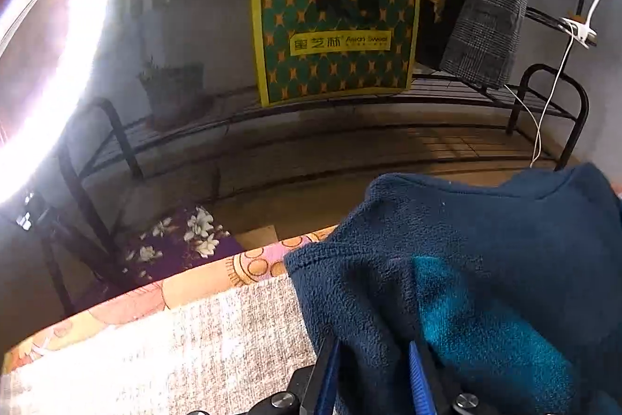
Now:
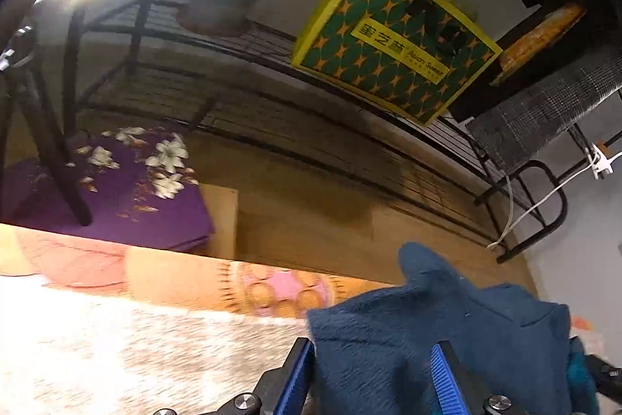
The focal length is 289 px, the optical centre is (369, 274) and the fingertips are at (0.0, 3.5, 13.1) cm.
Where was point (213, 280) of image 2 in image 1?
[222, 272]
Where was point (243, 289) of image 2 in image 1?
[244, 268]
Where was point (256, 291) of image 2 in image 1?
[254, 265]
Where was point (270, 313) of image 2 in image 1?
[267, 276]
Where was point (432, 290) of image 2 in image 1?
[387, 196]
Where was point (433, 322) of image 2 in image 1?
[404, 226]
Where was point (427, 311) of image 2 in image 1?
[393, 217]
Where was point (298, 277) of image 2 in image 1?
[287, 243]
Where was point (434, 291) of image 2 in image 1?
[390, 196]
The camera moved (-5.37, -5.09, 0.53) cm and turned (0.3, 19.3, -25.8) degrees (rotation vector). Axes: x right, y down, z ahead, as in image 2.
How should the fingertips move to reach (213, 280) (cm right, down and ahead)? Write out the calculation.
Match in image 1: (222, 272)
Lens distortion: large, but it has little effect on this depth
Corrected for the turn = (222, 272) rotated by (-0.3, -19.3, 25.8) degrees = (93, 166)
Disparity in x = 93 - 213 = -120 px
Pixels from centre = 93 - 369 = -276 px
Depth = (focal length * move right - pixels from centre * move ahead) / disparity = (289 * (-5.37) - (-276) * 0.53) / (-120) = (-1551.93 - (-146.28)) / (-120) = -1405.65 / (-120) = 11.7 cm
Right of the camera ~ -7.1 cm
Down from the camera ~ 0.3 cm
Offset = (right, down, depth) - fingertips = (-7.1, 0.3, 11.7) - (0.0, 3.5, 13.1) = (-7.1, -3.2, -1.4) cm
Between the fingers? no
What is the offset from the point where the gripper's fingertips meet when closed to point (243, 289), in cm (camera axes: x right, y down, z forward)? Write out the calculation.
Match in image 1: (244, 268)
Lens distortion: small
Corrected for the turn = (244, 268) rotated by (-0.3, -19.3, 25.8) degrees = (127, 177)
Disparity in x = 127 - 243 = -116 px
Pixels from centre = 127 - 369 = -242 px
Depth = (focal length * move right - pixels from centre * move ahead) / disparity = (289 * (-5.37) - (-242) * 0.53) / (-116) = (-1551.93 - (-128.26)) / (-116) = -1423.67 / (-116) = 12.3 cm
Right of the camera ~ -5.7 cm
Down from the camera ~ 0.7 cm
Offset = (right, down, depth) - fingertips = (-5.7, 0.7, 12.3) - (0.0, 3.5, 13.1) = (-5.7, -2.8, -0.8) cm
Between the fingers? no
